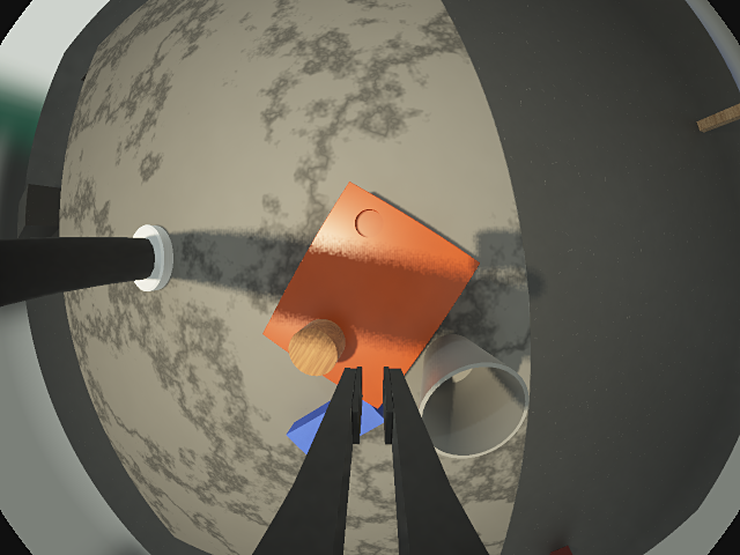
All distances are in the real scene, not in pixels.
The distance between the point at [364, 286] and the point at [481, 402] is 146 mm.
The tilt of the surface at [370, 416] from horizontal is 1 deg.
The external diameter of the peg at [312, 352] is 38 mm.
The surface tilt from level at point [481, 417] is 83 deg.
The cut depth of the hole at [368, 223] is 5 mm.
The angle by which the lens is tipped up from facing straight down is 8 deg.
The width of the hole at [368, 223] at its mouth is 23 mm.
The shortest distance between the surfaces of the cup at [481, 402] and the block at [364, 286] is 11 mm.
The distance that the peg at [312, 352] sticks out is 31 mm.
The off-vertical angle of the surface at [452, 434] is 7 deg.
